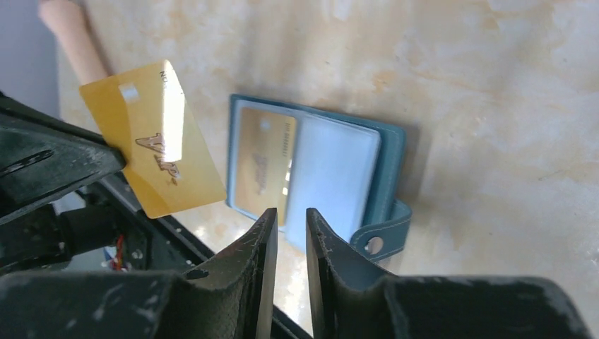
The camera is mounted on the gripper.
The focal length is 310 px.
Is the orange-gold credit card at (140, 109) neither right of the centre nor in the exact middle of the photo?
yes
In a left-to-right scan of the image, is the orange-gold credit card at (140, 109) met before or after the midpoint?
before
